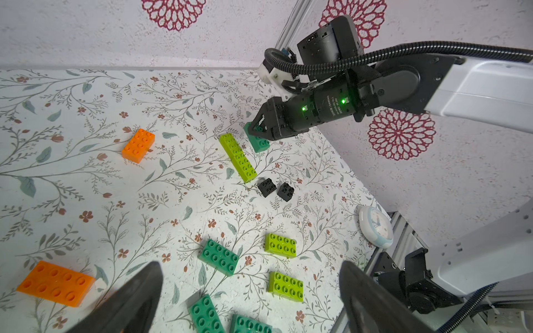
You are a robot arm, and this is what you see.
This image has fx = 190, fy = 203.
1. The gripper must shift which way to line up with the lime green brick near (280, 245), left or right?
right
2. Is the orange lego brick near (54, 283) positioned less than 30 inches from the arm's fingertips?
yes
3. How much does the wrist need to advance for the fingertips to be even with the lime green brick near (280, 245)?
8.0 inches
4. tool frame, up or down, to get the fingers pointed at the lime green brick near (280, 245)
down
